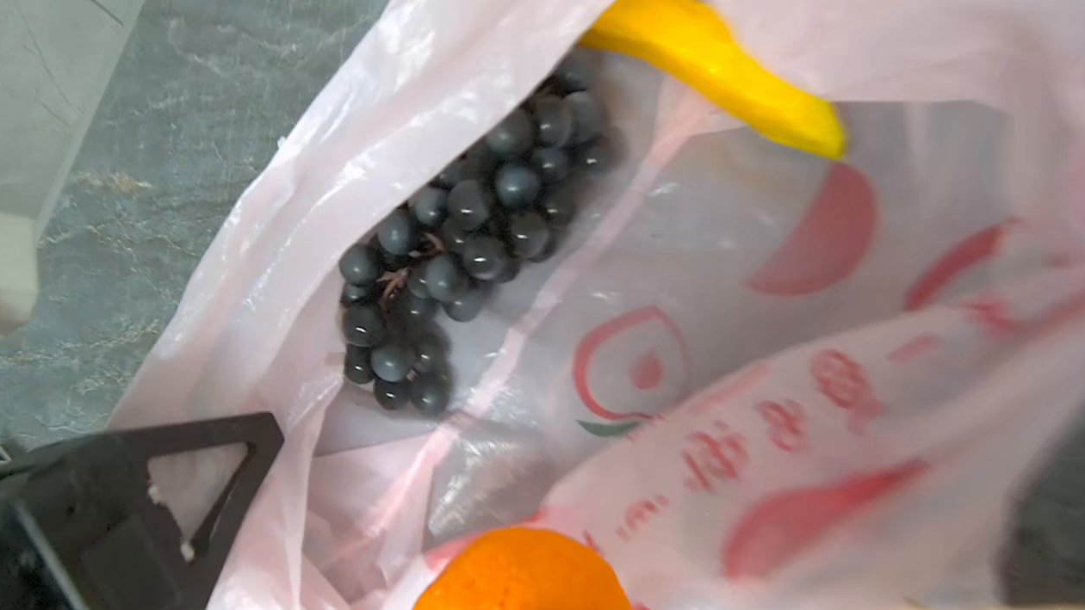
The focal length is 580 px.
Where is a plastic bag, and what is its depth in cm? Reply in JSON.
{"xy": [778, 388], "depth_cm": 17.0}
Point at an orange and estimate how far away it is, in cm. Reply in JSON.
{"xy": [524, 596], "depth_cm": 11.0}
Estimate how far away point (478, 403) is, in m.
0.27
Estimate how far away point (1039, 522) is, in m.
0.20
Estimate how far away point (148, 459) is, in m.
0.20
